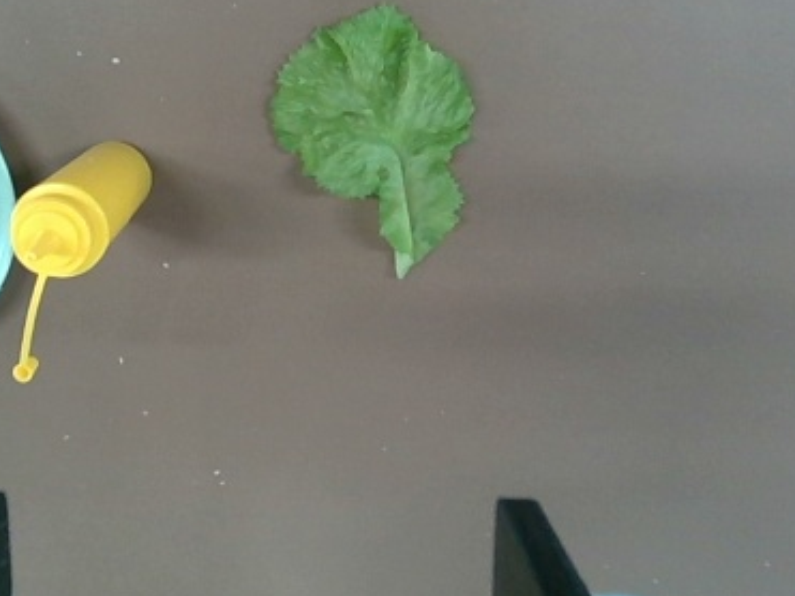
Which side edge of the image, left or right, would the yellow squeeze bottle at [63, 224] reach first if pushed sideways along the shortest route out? left
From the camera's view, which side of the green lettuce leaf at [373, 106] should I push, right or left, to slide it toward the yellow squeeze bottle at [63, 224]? right
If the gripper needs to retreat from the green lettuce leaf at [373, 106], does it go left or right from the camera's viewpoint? left
